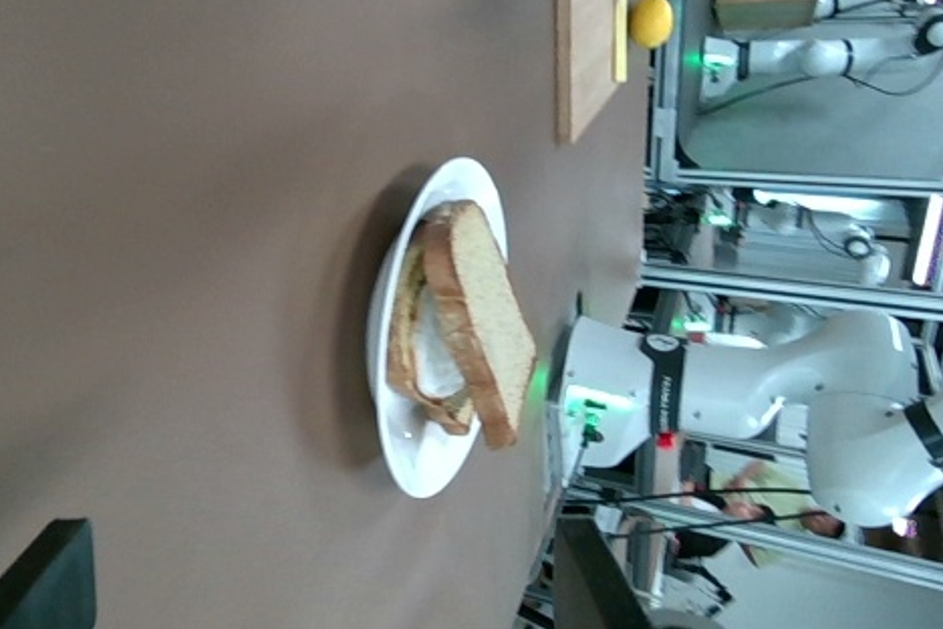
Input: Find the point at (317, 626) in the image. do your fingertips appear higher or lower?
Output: Higher
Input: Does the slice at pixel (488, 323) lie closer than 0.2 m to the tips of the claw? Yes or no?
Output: No
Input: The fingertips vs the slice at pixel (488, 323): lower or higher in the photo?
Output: Lower
